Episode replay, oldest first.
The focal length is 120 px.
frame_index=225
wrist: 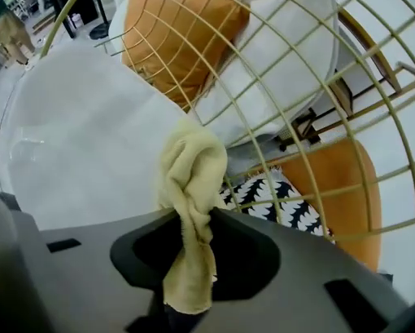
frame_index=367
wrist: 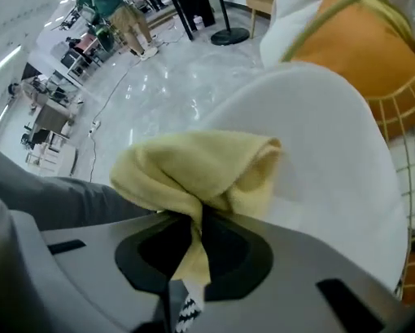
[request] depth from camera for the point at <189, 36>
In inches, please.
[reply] 35.5
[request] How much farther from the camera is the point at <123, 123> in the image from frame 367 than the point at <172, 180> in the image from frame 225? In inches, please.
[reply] 31.9
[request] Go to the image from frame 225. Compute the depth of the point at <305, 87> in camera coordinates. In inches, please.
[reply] 7.0
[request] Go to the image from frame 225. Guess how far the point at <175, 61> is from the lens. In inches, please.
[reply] 11.2
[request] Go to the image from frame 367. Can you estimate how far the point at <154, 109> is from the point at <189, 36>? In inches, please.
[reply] 40.3
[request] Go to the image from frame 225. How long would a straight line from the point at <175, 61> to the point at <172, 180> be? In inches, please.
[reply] 15.2
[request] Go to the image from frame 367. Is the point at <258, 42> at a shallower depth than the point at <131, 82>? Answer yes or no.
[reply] yes
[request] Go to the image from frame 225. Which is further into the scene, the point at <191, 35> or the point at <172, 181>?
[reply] point at <191, 35>
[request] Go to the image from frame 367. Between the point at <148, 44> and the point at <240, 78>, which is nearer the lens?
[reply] point at <240, 78>
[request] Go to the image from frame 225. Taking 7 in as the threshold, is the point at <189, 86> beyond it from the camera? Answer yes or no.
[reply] yes
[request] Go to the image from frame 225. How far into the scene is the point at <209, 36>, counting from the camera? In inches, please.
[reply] 8.0
